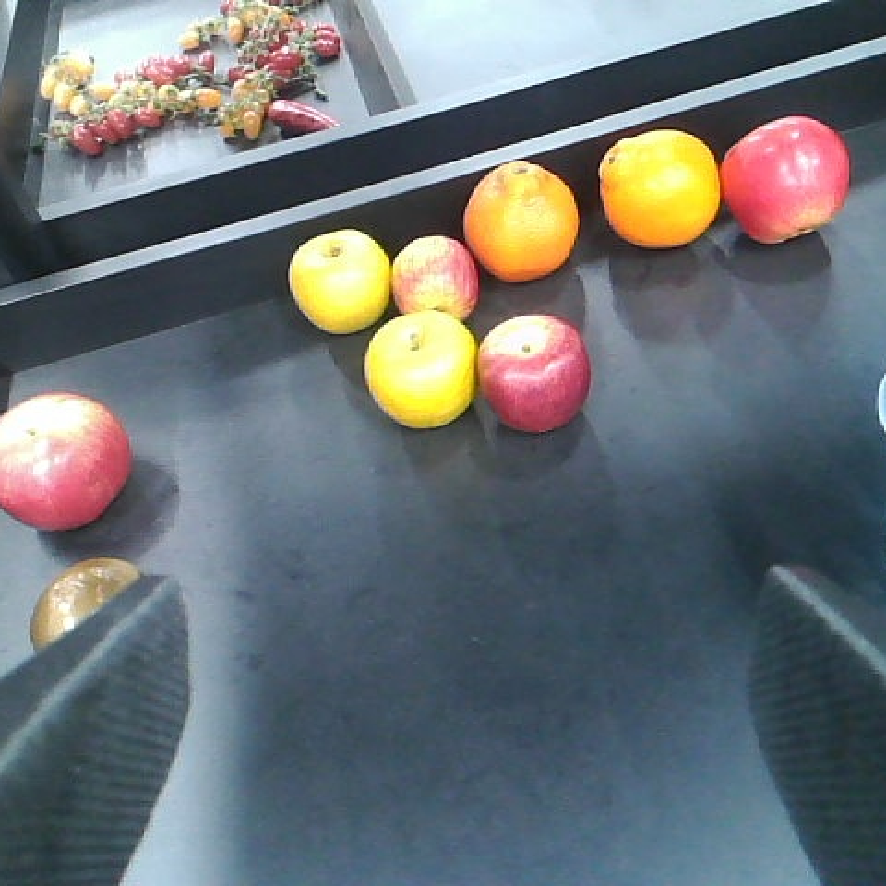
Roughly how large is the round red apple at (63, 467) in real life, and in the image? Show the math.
True size: about 9.0 cm
Edge pixels: (8, 412), (104, 508)
Apparent size = sqrt((104 - 8)^2 + (508 - 412)^2) = 136 px
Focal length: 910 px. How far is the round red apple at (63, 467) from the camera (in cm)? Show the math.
Depth = focal length * true size / apparent size = 910 * 9.0 / 136 = 60.2 cm
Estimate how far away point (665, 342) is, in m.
0.687
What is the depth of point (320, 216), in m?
0.753
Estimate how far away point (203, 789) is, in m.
0.507
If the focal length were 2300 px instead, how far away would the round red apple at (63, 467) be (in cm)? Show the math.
Depth = focal length * true size / apparent size = 2300 * 9.0 / 136 = 152.2 cm
